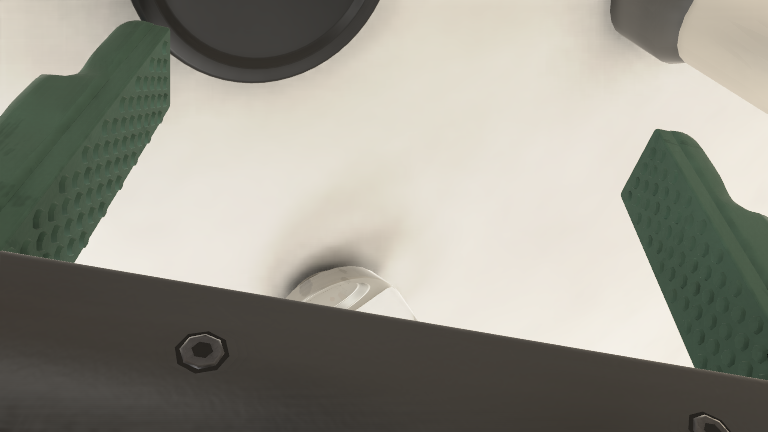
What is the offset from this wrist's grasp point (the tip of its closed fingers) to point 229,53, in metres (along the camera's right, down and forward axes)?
(-0.046, -0.019, 0.017)

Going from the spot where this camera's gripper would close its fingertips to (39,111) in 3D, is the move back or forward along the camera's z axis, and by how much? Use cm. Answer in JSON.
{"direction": "back", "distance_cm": 4.6}

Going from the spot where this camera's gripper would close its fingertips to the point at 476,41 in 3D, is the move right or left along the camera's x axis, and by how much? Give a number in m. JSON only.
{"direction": "right", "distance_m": 0.025}

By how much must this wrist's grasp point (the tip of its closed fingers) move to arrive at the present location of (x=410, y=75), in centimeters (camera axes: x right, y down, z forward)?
(0.2, -2.4, 6.9)

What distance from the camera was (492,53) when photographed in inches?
9.10

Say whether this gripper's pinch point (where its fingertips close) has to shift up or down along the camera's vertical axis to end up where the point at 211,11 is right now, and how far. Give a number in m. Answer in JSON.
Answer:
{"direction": "up", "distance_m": 0.027}

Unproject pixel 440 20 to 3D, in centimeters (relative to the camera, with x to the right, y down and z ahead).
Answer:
(1.8, -6.3, 21.1)

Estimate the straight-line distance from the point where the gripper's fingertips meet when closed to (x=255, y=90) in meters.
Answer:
0.065

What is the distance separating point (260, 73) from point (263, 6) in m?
0.018

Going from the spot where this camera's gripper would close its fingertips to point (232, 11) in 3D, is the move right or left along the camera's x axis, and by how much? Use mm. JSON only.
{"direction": "left", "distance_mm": 44}

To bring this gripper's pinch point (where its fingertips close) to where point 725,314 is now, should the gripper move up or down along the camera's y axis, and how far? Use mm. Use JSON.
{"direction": "down", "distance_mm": 40}

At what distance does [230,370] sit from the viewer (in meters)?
0.059

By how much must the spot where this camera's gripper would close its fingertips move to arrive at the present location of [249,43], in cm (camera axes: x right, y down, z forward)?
(-4.1, -2.2, 1.8)

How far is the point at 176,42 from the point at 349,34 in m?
0.047

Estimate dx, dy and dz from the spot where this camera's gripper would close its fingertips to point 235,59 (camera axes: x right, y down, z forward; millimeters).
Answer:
(-45, -18, 18)

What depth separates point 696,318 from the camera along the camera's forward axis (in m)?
0.120

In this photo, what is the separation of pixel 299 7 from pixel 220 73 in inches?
1.05

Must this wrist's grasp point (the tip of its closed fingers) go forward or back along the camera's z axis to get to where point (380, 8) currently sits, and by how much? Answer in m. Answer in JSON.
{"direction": "forward", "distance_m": 0.046}

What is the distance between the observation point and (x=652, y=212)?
0.469 ft

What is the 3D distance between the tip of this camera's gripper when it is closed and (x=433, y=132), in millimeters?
93
